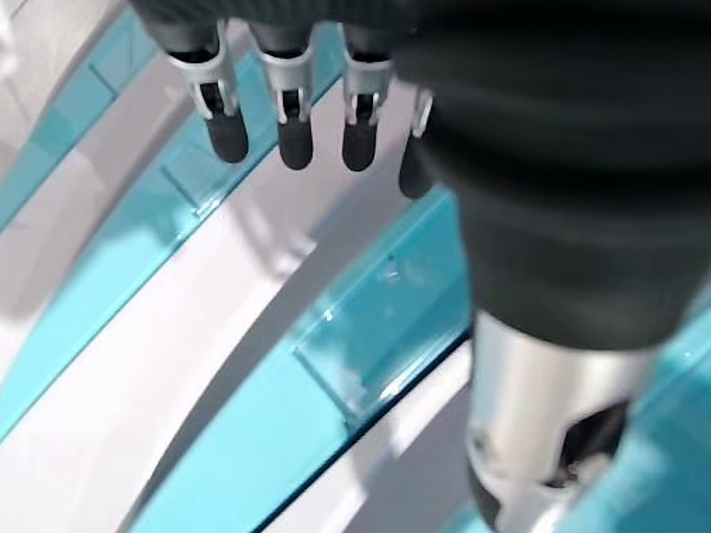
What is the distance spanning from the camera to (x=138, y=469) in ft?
0.69

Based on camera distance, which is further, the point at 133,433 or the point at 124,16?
the point at 124,16

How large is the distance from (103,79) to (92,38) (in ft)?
0.16

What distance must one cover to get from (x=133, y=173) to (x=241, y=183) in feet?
0.29

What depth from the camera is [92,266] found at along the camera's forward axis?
0.26 metres

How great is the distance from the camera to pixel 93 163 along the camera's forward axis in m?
0.29

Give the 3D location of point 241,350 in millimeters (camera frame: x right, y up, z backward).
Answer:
(-58, -43, -212)

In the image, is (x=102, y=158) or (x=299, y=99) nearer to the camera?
(x=299, y=99)

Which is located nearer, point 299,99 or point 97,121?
point 299,99

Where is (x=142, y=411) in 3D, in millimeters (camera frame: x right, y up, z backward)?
(-115, -78, -219)

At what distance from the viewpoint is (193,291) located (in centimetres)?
23.1

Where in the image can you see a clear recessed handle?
(368, 331)

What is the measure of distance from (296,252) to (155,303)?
0.09m

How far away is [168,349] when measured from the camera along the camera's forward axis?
226mm

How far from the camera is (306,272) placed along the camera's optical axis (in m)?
0.21

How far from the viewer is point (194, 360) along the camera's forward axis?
0.22 m

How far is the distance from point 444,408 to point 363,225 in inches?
3.61

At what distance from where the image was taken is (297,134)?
0.529 feet
